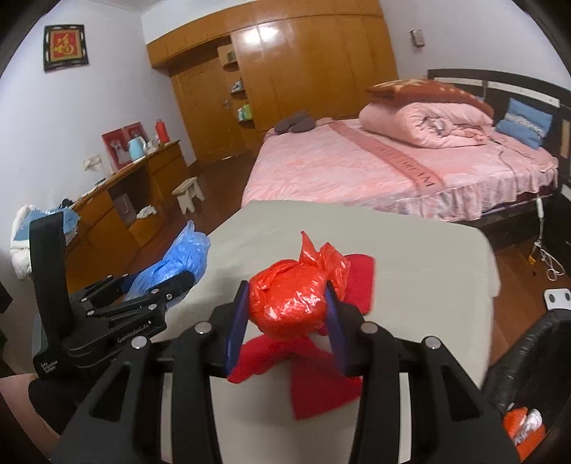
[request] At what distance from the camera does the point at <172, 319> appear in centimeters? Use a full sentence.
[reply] In this image, the depth of the point at <172, 319> is roughly 30.8 centimeters.
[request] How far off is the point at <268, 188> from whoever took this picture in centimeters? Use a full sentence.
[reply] The z-distance from the camera to the point at <268, 188> is 77.4 centimeters.
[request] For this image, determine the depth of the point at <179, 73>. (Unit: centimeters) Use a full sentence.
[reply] Relative to the camera, the point at <179, 73> sits at a depth of 269.0 centimeters.
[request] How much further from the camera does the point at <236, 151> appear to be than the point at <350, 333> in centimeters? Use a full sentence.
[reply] In this image, the point at <236, 151> is behind the point at <350, 333> by roughly 348.8 centimeters.
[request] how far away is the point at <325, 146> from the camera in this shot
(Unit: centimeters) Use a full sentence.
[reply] The point at <325, 146> appears at a camera distance of 111.7 centimeters.
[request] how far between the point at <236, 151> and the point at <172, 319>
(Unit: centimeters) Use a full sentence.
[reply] distance from the point at <236, 151> to the point at <172, 319> is roughly 368.3 centimeters
